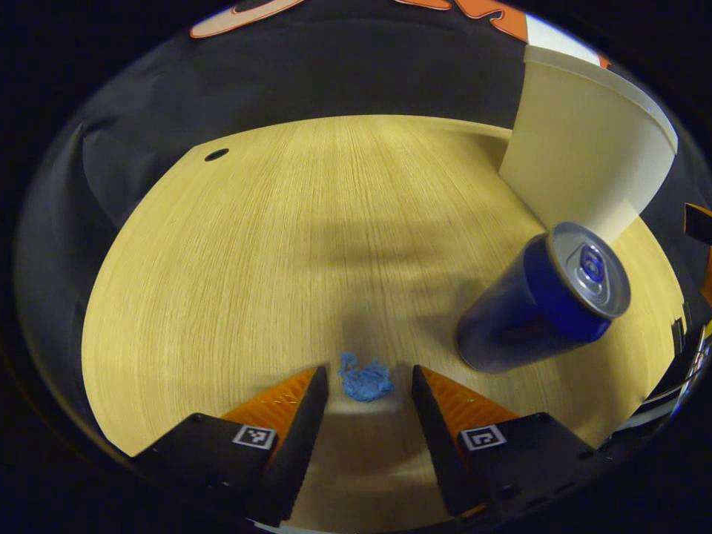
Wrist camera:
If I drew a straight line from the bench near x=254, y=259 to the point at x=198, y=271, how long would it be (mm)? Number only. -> 62
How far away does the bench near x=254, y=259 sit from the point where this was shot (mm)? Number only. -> 197
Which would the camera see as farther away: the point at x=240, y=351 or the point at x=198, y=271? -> point at x=198, y=271
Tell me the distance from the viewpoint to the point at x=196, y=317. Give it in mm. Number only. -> 165
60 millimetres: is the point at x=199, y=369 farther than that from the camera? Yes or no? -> yes
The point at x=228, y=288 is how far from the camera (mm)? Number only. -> 181
